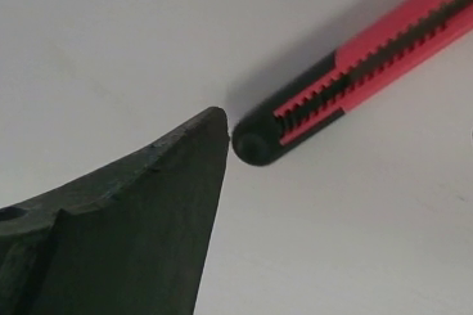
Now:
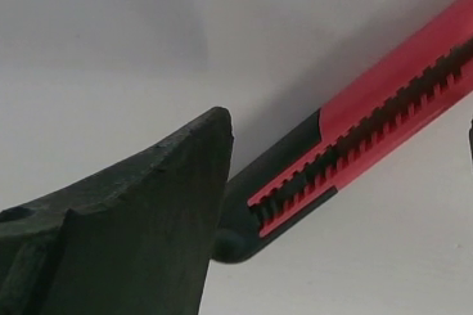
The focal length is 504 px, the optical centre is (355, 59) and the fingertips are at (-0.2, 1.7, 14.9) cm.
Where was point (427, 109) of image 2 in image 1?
[418, 52]
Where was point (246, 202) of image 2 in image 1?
[272, 113]
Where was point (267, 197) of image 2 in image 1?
[290, 111]
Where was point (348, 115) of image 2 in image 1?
[356, 49]
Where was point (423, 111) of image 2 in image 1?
[415, 53]
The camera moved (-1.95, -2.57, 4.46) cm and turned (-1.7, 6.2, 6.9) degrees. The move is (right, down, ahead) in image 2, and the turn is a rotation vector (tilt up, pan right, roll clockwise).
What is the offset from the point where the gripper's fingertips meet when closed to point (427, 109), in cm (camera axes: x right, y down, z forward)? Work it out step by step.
Same point in image 1: (418, 52)
Lens distortion: small
Corrected for the turn = (418, 52) rotated by (1.7, -6.2, -6.9) degrees = (361, 33)
Parallax in y = 33 - 109 = -76 px
Pixels from centre = 33 - 59 = -26 px
Depth = (focal length * move down - pixels from centre * move ahead) / parallax = (504 * (-2.57) - (-26) * 4.46) / (-76) = (-1295.28 - (-115.96)) / (-76) = -1179.32 / (-76) = 15.5 cm
Right of the camera = (x - centre x) * depth / focal length = (427 - 355) * 15.5 / 504 = 2.2 cm
Down from the camera = (y - centre y) * depth / focal length = (109 - 59) * 15.5 / 504 = 1.5 cm
From the fingertips = (right, down, depth) - fingertips = (2.2, 1.5, 15.5) - (-0.2, 1.7, 14.9) = (2.4, -0.2, 0.6) cm
If I closed now, would that point be between the fingertips? maybe
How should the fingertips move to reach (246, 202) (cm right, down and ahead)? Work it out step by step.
Same point in image 1: (272, 113)
Lens distortion: small
Corrected for the turn = (272, 113) rotated by (1.7, -6.2, -6.9) degrees = (222, 112)
Parallax in y = 112 - 202 = -90 px
Pixels from centre = 112 - 59 = 53 px
Depth = (focal length * move down - pixels from centre * move ahead) / parallax = (504 * (-2.57) - 53 * 4.46) / (-90) = (-1295.28 - 236.38) / (-90) = -1531.66 / (-90) = 17.0 cm
Right of the camera = (x - centre x) * depth / focal length = (246 - 355) * 17.0 / 504 = -3.7 cm
Down from the camera = (y - centre y) * depth / focal length = (202 - 59) * 17.0 / 504 = 4.8 cm
From the fingertips = (right, down, depth) - fingertips = (-3.7, 4.8, 17.0) - (-0.2, 1.7, 14.9) = (-3.5, 3.1, 2.1) cm
If I closed now, would that point be between the fingertips? no
